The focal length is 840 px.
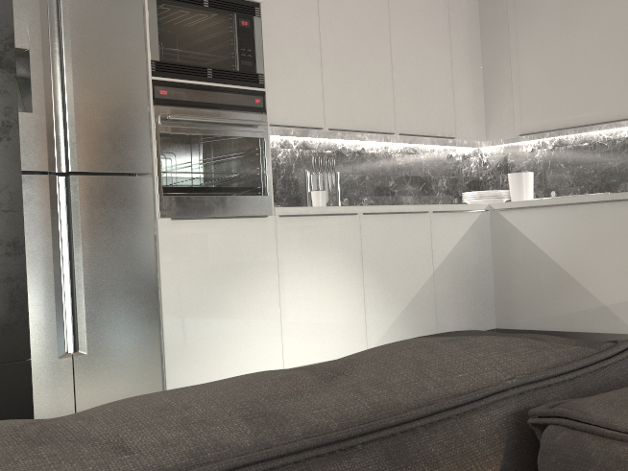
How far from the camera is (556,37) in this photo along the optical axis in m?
5.60

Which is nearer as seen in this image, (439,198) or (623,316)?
(623,316)

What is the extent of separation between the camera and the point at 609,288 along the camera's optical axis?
16.4ft

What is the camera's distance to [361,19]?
17.3 feet

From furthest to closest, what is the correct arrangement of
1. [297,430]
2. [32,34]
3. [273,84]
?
[273,84]
[32,34]
[297,430]

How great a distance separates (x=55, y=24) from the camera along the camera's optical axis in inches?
148

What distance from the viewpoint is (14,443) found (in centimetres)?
59

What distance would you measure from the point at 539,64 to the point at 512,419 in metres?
5.36

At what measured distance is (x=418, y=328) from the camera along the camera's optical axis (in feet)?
16.8

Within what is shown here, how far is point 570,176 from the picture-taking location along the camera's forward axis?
5.92m

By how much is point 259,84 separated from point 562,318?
7.91 feet

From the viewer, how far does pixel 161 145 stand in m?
4.04

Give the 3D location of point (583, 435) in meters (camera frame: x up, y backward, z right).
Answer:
(-0.15, -0.63, 0.21)

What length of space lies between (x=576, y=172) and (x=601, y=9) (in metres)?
1.16

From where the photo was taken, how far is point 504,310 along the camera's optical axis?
18.3 feet

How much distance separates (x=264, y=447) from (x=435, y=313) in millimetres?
4716

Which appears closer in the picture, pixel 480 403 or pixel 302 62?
pixel 480 403

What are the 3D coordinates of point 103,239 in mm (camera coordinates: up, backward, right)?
(-16, -3810, -920)

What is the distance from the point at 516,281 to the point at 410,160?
1177mm

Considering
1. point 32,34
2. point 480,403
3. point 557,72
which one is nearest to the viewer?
point 480,403

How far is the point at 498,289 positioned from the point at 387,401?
16.6 ft

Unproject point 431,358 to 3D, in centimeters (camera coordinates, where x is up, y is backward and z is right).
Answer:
(-11, -77, 11)
